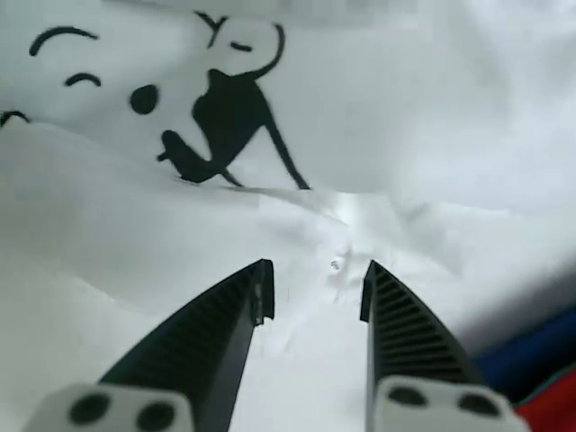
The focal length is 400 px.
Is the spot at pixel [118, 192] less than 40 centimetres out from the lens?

yes

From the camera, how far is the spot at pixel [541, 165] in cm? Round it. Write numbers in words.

sixteen centimetres

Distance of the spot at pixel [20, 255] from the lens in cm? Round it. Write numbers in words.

eighteen centimetres

